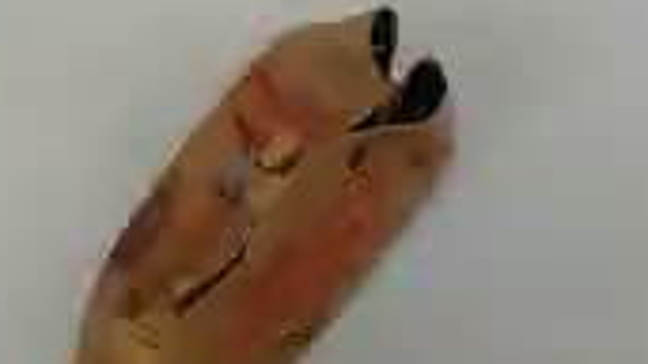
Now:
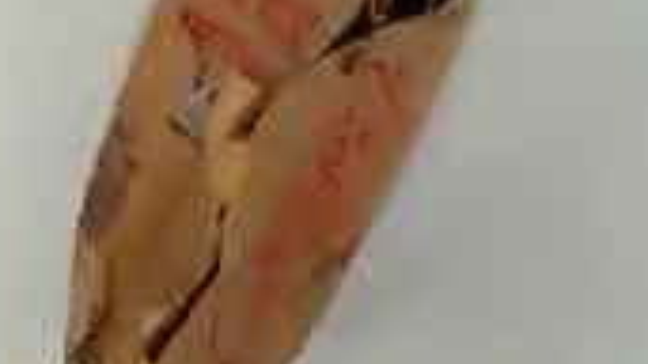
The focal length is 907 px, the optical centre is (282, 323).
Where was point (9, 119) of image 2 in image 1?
[73, 169]
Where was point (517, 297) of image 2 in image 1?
out of view
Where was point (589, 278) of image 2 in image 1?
out of view
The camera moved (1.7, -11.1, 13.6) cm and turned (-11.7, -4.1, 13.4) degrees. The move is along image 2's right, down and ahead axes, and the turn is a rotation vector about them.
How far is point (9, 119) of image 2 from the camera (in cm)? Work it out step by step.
Same point in image 1: (73, 169)
Lens distortion: small
With the camera's turn undone = (73, 169) rotated by (11.7, 4.1, -13.4) degrees = (78, 23)
Disparity in y = 23 - 119 = -96 px
Pixels from centre = 23 - 323 = -300 px
Depth = (focal length * move down - pixels from centre * move ahead) / disparity = (907 * (-11.1) - (-300) * 13.6) / (-96) = (-10067.7 - (-4080)) / (-96) = -5987.7 / (-96) = 62.4 cm
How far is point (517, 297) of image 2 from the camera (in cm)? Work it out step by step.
Same point in image 1: out of view, so can't triangulate
Estimated depth ≈ 68.6 cm
